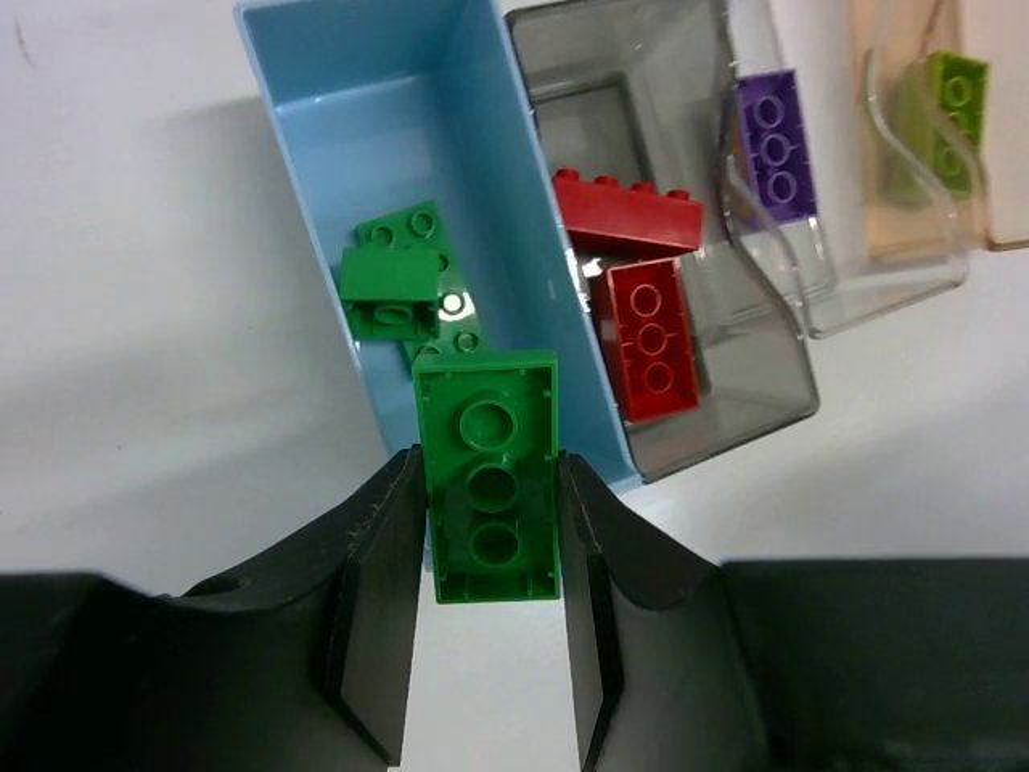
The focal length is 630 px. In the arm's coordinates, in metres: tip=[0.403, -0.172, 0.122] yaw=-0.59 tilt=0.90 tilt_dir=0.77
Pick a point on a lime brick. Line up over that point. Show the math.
Lime brick: at (955, 98)
Going straight down, the gripper lands at: (492, 465)
Error right in the image ≈ 0.246 m
Error up in the image ≈ 0.154 m
Image right, in the arm's axes = (cos(yaw), sin(yaw)) = (cos(-0.59), sin(-0.59)) = (0.831, -0.556)
Image up, in the arm's axes = (-sin(yaw), cos(yaw)) = (0.556, 0.831)
Move = error right × image right + error up × image up = 0.246 × (0.831, -0.556) + 0.154 × (0.556, 0.831) = (0.290, -0.009) m
New position = tip + move = (0.403, -0.172) + (0.290, -0.009) = (0.693, -0.181) m
Distance to move = √(0.290² + (-0.009)²) = 0.290 m
Lined up before the move (within 0.02 m)? 0.290 ≥ 0.02, so no
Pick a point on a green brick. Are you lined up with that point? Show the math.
Green brick: at (489, 478)
Going straight down, the gripper lands at: (492, 465)
Error right in the image ≈ -0.001 m
Error up in the image ≈ -0.003 m
Image right, in the arm's axes = (cos(yaw), sin(yaw)) = (cos(-0.59), sin(-0.59)) = (0.831, -0.556)
Image up, in the arm's axes = (-sin(yaw), cos(yaw)) = (0.556, 0.831)
Move = error right × image right + error up × image up = -0.001 × (0.831, -0.556) + (-0.003) × (0.556, 0.831) = (-0.002, -0.002) m
New position = tip + move = (0.403, -0.172) + (-0.002, -0.002) = (0.401, -0.174) m
Distance to move = √((-0.002)² + (-0.002)²) = 0.003 m
Lined up (within 0.02 m)? 0.003 < 0.02, so yes
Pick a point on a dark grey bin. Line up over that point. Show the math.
Dark grey bin: at (643, 49)
Going straight down, the gripper lands at: (492, 465)
Error right in the image ≈ 0.083 m
Error up in the image ≈ 0.156 m
Image right, in the arm's axes = (cos(yaw), sin(yaw)) = (cos(-0.59), sin(-0.59)) = (0.831, -0.556)
Image up, in the arm's axes = (-sin(yaw), cos(yaw)) = (0.556, 0.831)
Move = error right × image right + error up × image up = 0.083 × (0.831, -0.556) + 0.156 × (0.556, 0.831) = (0.156, 0.083) m
New position = tip + move = (0.403, -0.172) + (0.156, 0.083) = (0.559, -0.089) m
Distance to move = √(0.156² + 0.083²) = 0.177 m
Lined up before the move (within 0.02 m)? 0.177 ≥ 0.02, so no
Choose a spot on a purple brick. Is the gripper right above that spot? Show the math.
Purple brick: at (775, 143)
Going straight down, the gripper lands at: (492, 465)
Error right in the image ≈ 0.146 m
Error up in the image ≈ 0.123 m
Image right, in the arm's axes = (cos(yaw), sin(yaw)) = (cos(-0.59), sin(-0.59)) = (0.831, -0.556)
Image up, in the arm's axes = (-sin(yaw), cos(yaw)) = (0.556, 0.831)
Move = error right × image right + error up × image up = 0.146 × (0.831, -0.556) + 0.123 × (0.556, 0.831) = (0.190, 0.021) m
New position = tip + move = (0.403, -0.172) + (0.190, 0.021) = (0.593, -0.151) m
Distance to move = √(0.190² + 0.021²) = 0.191 m
Lined up (within 0.02 m)? 0.191 ≥ 0.02, so no
